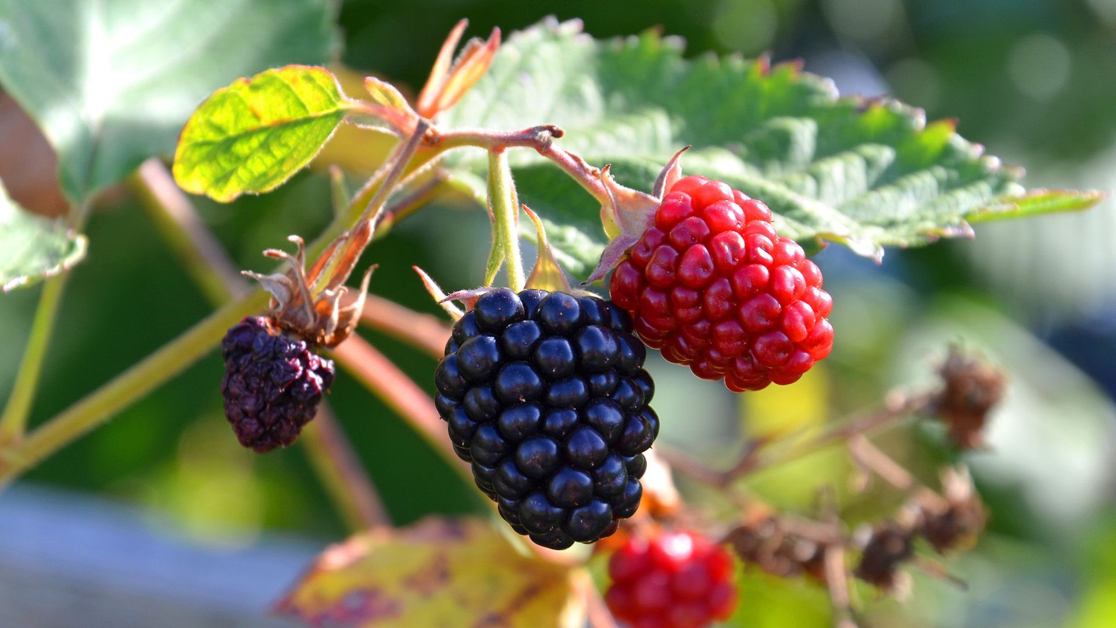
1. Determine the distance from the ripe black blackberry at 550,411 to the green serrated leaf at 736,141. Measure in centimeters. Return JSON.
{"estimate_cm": 4.7}
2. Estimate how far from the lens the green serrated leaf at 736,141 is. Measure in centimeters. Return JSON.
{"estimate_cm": 15.6}
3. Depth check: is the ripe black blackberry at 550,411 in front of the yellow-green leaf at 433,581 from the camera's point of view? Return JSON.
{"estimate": true}
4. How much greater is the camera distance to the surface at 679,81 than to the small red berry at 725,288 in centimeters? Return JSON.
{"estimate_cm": 3.9}
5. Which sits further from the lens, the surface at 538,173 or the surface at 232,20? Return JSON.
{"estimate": "surface at 232,20"}
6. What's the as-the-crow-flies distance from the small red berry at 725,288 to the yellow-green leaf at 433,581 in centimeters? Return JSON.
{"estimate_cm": 6.7}
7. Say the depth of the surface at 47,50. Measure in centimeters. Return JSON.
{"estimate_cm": 16.7}
